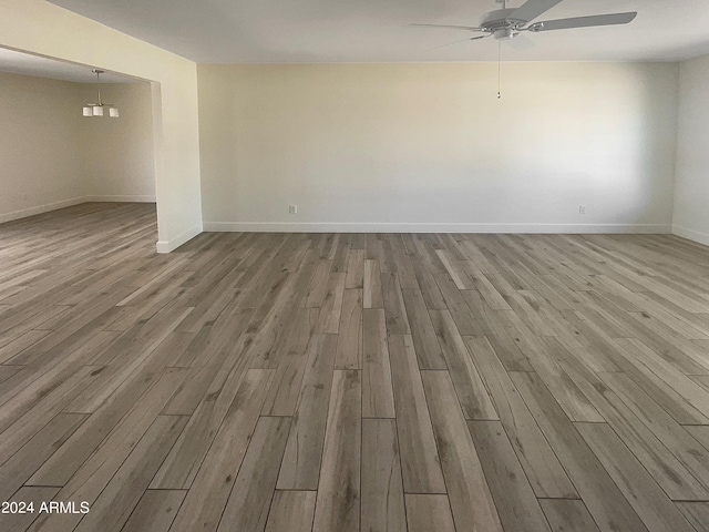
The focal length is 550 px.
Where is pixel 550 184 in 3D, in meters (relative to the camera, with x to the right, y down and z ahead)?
(2.78, -1.16, 7.78)

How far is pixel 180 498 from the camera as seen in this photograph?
6.97 ft

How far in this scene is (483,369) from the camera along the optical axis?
3326 mm

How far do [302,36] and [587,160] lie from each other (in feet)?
14.7

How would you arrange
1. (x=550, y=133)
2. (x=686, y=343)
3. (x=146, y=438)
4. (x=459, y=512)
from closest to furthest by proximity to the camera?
(x=459, y=512) < (x=146, y=438) < (x=686, y=343) < (x=550, y=133)

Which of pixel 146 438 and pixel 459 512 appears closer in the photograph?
pixel 459 512

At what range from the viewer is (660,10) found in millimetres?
4426

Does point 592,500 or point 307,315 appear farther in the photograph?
point 307,315

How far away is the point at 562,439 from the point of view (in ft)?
8.36

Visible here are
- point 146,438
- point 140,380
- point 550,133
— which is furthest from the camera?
point 550,133

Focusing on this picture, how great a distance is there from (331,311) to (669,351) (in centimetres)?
240

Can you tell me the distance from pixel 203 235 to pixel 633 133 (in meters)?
6.17

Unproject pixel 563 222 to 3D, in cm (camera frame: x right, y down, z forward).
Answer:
(301, -63, 788)

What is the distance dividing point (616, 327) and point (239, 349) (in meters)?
2.74

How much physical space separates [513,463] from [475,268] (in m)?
3.65

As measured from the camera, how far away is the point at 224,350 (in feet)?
11.8

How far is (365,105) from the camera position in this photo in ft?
25.1

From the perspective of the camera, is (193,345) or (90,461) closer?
(90,461)

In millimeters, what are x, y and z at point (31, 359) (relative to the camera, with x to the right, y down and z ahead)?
(-2036, 590, 3451)

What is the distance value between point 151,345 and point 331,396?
1.46 meters

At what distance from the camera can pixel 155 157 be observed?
21.6 feet

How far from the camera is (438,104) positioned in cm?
762

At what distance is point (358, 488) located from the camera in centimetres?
219
